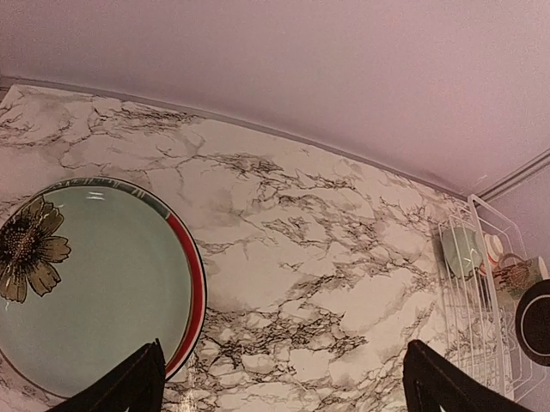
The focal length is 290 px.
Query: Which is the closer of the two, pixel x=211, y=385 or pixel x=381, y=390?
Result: Pixel x=211, y=385
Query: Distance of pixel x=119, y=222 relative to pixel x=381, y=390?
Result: Approx. 0.394 m
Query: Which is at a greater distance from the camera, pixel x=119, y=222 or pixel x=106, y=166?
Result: Pixel x=106, y=166
